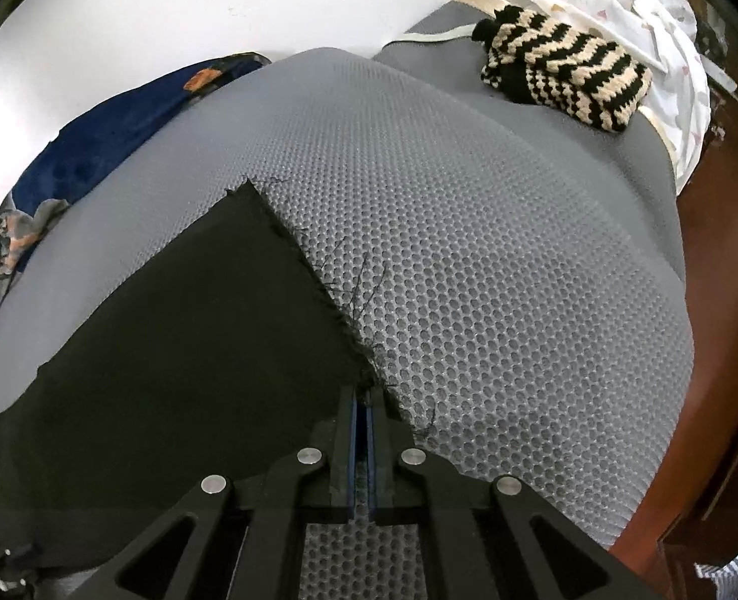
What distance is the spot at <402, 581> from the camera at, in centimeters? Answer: 9.4 cm.
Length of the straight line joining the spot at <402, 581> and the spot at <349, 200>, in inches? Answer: 8.5 in.
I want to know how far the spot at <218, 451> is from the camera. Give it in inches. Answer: 5.2 in.
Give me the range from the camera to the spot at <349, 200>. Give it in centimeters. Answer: 19.5 cm.
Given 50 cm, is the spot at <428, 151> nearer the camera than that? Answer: Yes.
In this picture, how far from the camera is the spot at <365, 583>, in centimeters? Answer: 9.5 cm.
